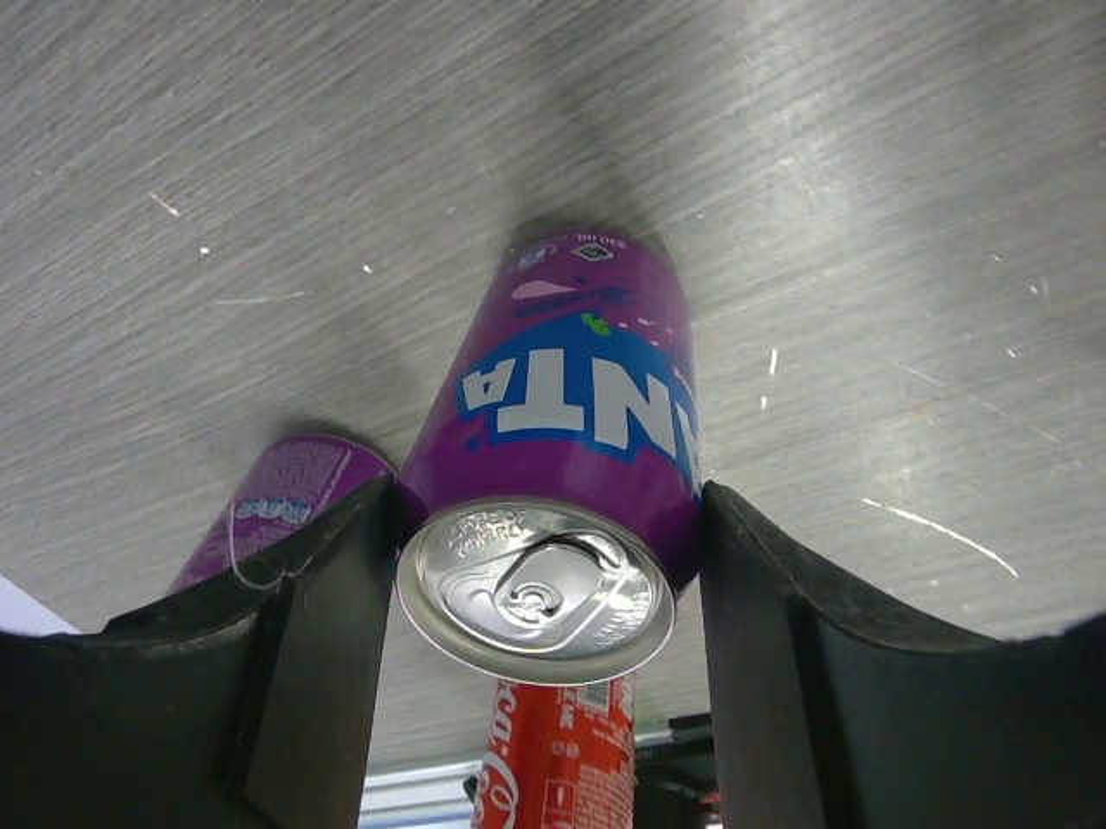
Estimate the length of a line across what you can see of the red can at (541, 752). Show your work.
Physical size ≈ 6.3 cm
Edges: (486, 752), (633, 752)
Size in the image = 633 − 486 = 147 px
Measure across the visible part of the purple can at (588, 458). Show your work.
Physical size ≈ 5.7 cm
Edges: (410, 458), (695, 458)
Size in the image = 695 − 410 = 285 px
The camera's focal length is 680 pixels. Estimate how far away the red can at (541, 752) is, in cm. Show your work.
Depth = focal length × physical size / size in the image = 680 × 6.3 / 147 = 29.1 cm
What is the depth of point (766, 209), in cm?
19.7
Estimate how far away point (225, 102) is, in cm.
19.5
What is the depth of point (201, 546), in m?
0.229
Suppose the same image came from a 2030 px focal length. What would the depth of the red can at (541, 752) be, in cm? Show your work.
Depth = focal length × physical size / size in the image = 2030 × 6.3 / 147 = 87.0 cm
